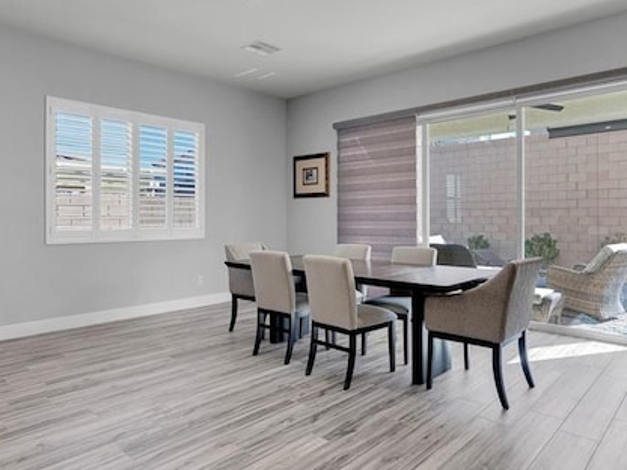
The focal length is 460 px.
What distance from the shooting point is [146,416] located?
2.67 meters

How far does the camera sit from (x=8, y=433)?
2513mm

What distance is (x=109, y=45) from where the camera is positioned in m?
4.70

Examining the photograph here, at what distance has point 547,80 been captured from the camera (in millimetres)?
4090

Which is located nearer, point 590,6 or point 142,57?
point 590,6

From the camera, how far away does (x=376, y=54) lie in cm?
482

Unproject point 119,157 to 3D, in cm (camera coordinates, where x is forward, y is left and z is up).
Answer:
(509, 211, 86)

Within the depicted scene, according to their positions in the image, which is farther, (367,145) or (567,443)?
(367,145)

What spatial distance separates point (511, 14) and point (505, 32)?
39cm

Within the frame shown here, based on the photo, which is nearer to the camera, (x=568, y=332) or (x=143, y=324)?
(x=568, y=332)

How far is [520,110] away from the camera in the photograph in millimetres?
4349

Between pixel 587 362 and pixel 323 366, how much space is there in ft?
6.57

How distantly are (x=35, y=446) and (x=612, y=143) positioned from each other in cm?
461

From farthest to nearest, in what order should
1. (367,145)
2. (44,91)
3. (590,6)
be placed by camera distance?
(367,145) → (44,91) → (590,6)

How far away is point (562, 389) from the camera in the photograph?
289 centimetres

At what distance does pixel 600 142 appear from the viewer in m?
3.88

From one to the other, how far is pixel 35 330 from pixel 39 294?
0.34 meters

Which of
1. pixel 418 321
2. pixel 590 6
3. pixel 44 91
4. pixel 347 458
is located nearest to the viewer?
pixel 347 458

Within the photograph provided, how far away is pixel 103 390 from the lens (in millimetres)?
3080

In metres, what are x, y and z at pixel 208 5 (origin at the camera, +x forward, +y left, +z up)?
(3.71, 0.84, 1.87)

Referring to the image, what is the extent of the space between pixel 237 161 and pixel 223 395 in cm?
380

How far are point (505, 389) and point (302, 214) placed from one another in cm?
416

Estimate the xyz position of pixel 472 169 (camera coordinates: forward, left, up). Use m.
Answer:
(4.76, -1.70, 0.70)
